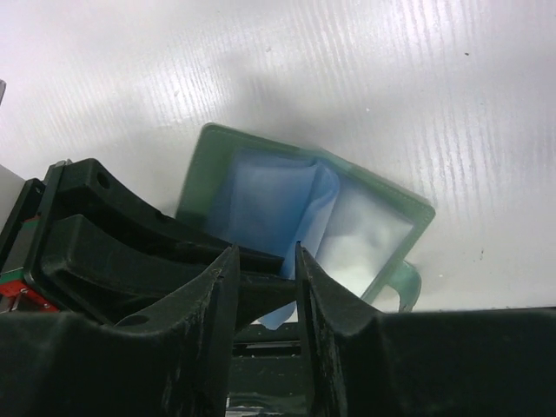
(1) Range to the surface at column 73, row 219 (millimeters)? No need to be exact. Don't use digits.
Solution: One hundred sixteen millimetres.
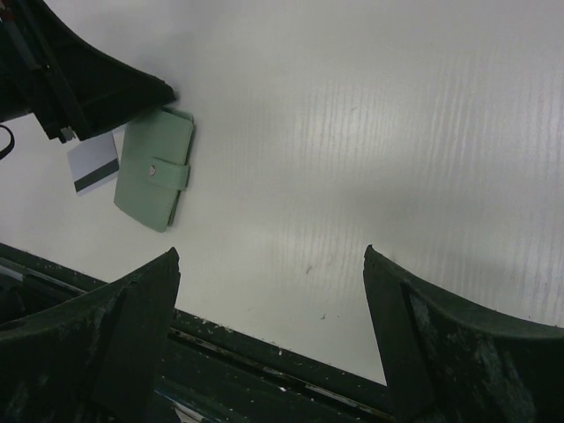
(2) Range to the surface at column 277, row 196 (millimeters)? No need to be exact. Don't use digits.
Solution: Two hundred sixty-four millimetres.
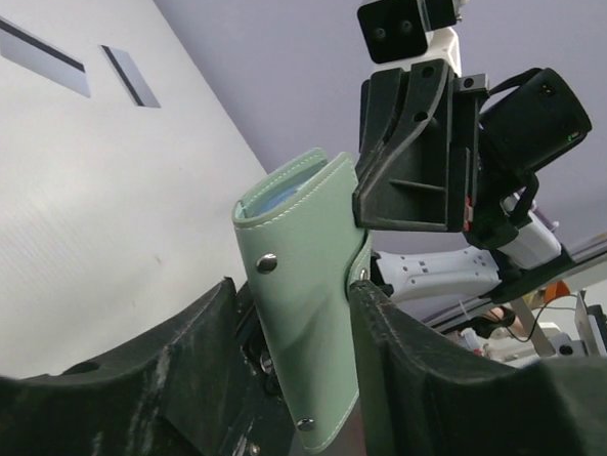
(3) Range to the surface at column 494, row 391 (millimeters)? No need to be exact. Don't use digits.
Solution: Forty millimetres.
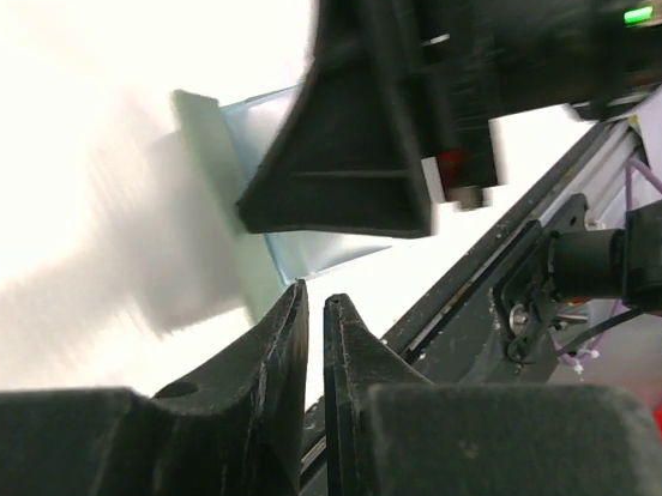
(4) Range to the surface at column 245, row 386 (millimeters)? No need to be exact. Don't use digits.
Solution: Seventy-six millimetres.
